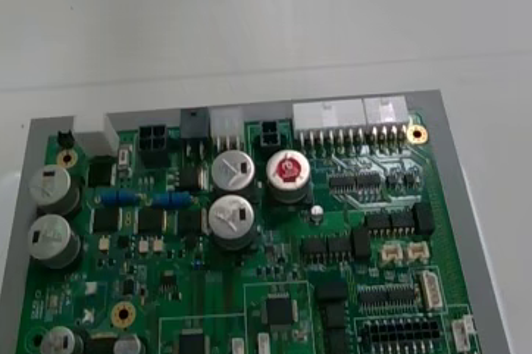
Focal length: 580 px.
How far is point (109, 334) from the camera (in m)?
0.224
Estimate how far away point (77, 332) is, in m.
0.224
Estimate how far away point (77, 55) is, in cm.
48.3
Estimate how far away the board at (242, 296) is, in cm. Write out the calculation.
Actual size ≈ 17.5 cm
Edges: (22, 307), (464, 286)
Size in the image = sqrt((464 - 22)^2 + (307 - 286)^2) = 442 px
Depth = focal length * actual size / size in the image = 580 * 17.5 / 442 = 23.0 cm
